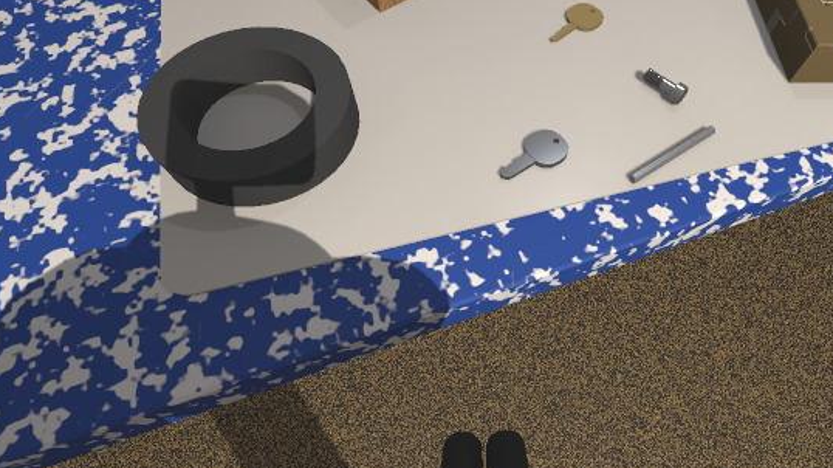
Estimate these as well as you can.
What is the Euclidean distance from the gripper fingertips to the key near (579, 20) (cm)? 30.5 cm
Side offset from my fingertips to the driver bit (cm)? 11.3 cm right
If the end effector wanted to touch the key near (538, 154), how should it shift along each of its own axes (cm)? 3.4 cm right, 9.5 cm up, 15.8 cm forward
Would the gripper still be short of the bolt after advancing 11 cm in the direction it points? Yes
